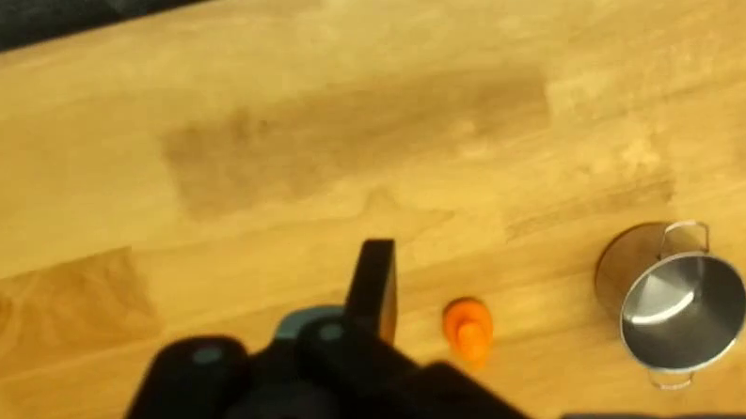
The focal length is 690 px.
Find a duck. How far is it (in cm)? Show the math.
Pixel: (469, 329)
Edge pixels: (442, 332), (493, 332)
Size in pixels = 493 − 442 = 51 px
Physical size ≈ 3.9 cm
Distance from the camera = focal length × physical size / size in pixels = 690 × 3.9 / 51 = 52.8 cm
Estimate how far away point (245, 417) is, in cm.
10.8
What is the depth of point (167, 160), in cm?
48.4
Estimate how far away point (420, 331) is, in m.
0.54
